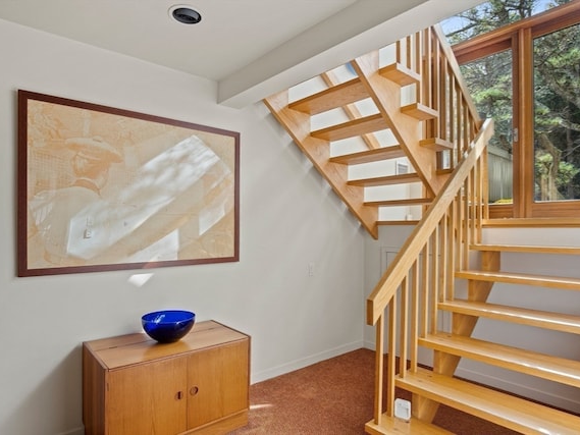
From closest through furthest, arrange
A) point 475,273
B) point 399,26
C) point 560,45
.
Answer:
point 399,26
point 475,273
point 560,45

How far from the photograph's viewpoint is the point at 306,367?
3267mm

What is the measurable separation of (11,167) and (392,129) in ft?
7.39

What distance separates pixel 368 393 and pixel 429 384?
79cm

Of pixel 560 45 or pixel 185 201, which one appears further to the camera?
pixel 560 45

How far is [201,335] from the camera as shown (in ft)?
7.58

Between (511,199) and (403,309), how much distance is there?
1.85 m

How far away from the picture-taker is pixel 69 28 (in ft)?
6.41

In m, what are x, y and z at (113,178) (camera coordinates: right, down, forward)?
(-1.07, -0.24, 2.21)

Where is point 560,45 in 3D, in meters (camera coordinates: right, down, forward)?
(2.17, -1.38, 3.01)

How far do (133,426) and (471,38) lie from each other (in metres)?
4.06

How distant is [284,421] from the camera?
237cm

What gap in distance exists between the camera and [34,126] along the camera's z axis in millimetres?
1958

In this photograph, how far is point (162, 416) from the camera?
76.6 inches

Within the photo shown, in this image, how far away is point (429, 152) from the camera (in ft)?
9.20

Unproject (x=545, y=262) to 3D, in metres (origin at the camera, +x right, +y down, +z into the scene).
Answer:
(1.81, 0.32, 2.65)

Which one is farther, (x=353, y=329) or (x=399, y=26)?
(x=353, y=329)

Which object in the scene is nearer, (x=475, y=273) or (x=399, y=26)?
(x=399, y=26)

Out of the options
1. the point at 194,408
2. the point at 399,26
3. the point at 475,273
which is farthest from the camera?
the point at 475,273

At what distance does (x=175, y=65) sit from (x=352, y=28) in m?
1.26

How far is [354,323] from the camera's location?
3.77 m

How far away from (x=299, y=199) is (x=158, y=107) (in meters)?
1.37

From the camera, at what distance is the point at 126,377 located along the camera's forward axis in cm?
182
